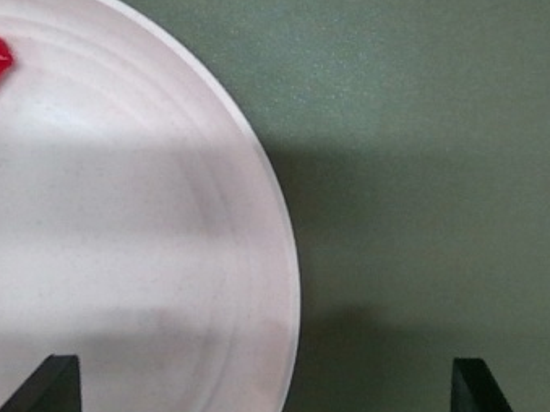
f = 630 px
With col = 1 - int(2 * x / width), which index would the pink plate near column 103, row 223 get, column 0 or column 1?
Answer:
Column 1
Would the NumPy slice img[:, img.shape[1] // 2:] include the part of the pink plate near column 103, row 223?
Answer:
No
